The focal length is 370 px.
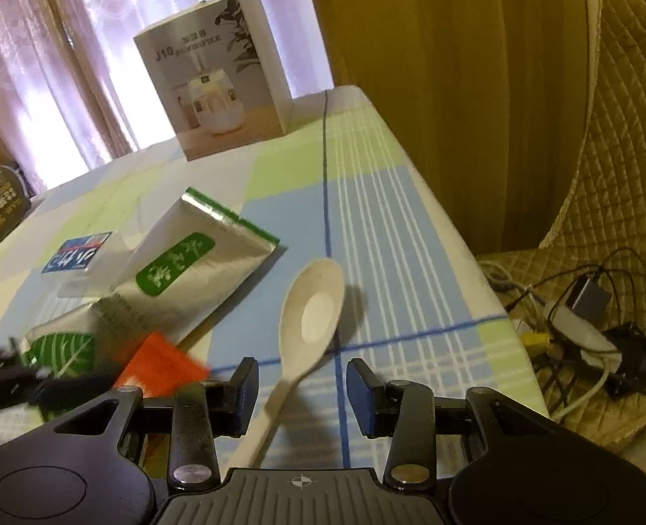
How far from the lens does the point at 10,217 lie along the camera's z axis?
1.551ft

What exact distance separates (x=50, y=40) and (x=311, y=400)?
1.588m

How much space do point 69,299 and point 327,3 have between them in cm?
50.0

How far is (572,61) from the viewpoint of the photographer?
49.4 cm

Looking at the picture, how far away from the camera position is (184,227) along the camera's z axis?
0.235m

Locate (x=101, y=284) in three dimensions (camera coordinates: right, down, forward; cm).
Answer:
(-18.5, 1.7, 27.0)

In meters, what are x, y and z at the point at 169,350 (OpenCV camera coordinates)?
(-0.080, 0.046, 0.178)

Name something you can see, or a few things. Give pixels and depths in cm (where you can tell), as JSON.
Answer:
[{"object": "padded chair", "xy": [625, 132]}, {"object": "white spoon", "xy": [312, 312], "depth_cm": 19.6}, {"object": "checked tablecloth", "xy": [380, 212], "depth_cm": 26.6}]

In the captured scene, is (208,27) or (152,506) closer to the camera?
(152,506)

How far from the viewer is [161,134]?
130.8 cm

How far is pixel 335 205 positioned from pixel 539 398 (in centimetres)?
20.2

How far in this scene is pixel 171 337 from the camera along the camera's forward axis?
8.00 inches

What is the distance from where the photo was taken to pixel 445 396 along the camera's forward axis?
154 millimetres

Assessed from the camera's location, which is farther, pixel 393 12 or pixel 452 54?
pixel 452 54

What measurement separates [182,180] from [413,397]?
0.386 meters

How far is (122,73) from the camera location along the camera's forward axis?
111.9 centimetres

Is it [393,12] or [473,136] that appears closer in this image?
[393,12]

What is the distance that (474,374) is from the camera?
158 millimetres
